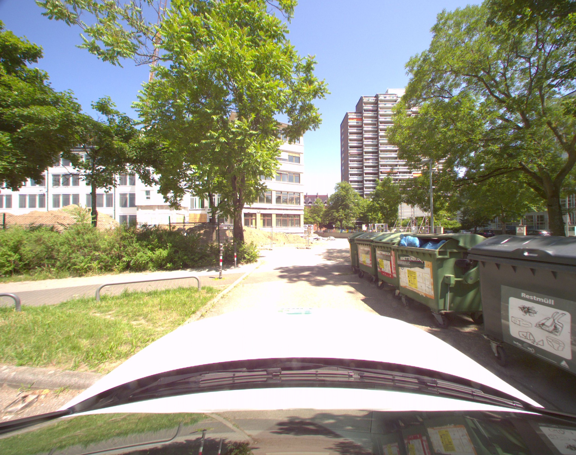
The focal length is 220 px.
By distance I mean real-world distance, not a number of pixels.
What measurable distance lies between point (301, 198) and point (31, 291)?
38.2m

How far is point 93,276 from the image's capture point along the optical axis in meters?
6.56

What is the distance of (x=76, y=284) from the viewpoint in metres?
5.65

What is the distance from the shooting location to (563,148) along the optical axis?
11046 mm

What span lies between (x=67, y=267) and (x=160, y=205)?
3519 centimetres

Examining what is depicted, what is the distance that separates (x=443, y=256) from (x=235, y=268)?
6.59 metres

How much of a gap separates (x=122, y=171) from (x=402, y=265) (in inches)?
428

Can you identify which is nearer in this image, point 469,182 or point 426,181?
point 426,181

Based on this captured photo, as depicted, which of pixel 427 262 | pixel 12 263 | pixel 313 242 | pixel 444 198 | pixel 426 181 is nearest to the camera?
pixel 427 262

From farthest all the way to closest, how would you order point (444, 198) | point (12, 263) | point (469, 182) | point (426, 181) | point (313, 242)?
point (313, 242) → point (444, 198) → point (469, 182) → point (426, 181) → point (12, 263)

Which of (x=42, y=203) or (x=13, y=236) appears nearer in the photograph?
(x=13, y=236)

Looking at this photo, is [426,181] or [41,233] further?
[426,181]

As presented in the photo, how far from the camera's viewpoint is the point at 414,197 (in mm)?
14852

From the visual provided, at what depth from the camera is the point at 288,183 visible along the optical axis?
40.4 meters

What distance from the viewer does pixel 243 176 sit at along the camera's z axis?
10.8m

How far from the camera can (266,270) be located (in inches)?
319

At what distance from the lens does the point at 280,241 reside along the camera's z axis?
2551 cm

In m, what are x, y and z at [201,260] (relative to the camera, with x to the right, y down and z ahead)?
(-3.86, 1.42, 9.14)

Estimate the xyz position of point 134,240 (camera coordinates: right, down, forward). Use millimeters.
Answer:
(-6036, 533, 8240)

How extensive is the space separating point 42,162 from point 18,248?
373cm

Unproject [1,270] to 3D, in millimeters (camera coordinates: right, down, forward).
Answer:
(-9959, 1506, 7397)

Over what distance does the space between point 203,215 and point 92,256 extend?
35349 millimetres

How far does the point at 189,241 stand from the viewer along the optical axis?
30.3 ft
